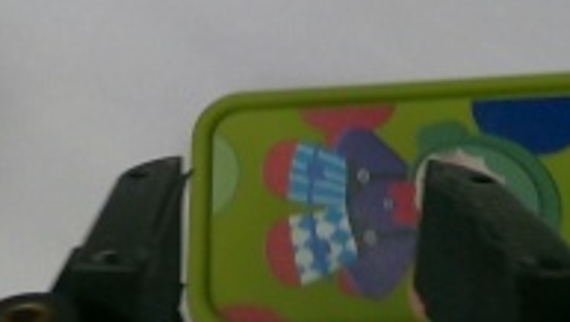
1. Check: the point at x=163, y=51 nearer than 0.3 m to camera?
yes
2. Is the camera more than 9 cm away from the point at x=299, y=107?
yes
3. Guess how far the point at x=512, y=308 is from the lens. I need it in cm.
about 7.4 cm
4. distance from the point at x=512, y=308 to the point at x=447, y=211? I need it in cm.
about 2.1 cm
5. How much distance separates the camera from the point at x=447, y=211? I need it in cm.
about 9.3 cm
